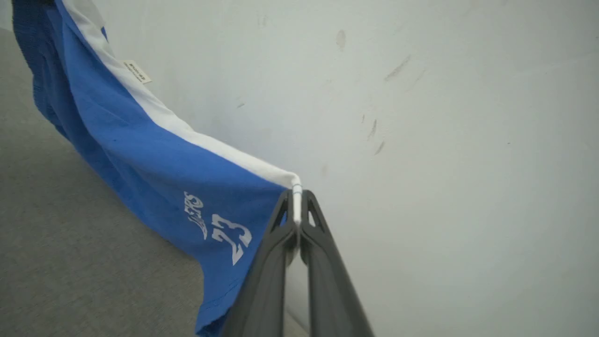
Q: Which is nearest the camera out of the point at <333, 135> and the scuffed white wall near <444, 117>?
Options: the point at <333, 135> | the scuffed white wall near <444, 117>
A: the scuffed white wall near <444, 117>
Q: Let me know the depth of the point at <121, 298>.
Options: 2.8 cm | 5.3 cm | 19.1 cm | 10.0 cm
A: 19.1 cm
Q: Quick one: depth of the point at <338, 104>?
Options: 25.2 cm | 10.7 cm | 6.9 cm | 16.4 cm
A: 25.2 cm
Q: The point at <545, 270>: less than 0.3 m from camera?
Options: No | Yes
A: Yes
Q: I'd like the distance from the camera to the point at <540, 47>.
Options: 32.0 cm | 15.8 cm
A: 15.8 cm
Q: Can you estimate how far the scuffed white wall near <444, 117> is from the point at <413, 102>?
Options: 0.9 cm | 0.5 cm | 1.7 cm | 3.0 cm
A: 3.0 cm
